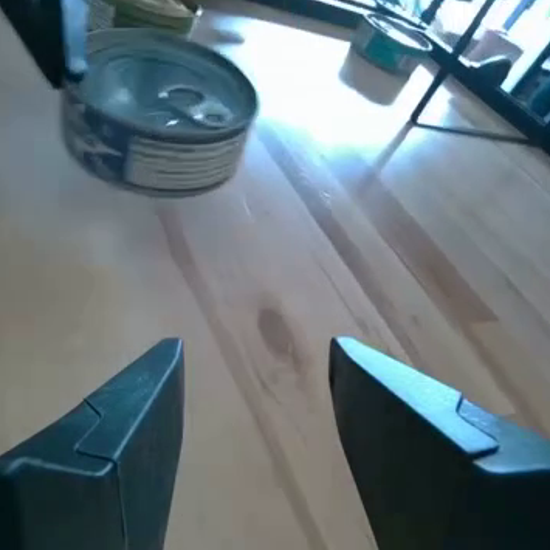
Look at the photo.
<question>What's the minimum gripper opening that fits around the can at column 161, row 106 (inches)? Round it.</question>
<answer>3</answer>
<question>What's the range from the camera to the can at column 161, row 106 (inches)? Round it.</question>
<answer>8</answer>
